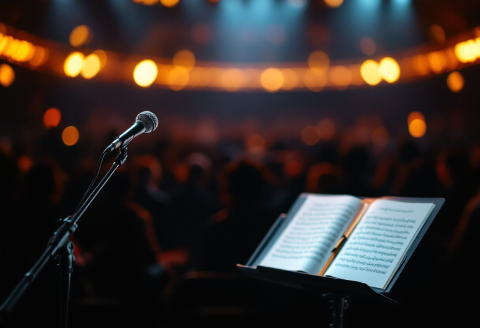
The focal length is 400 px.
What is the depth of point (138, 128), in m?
1.550
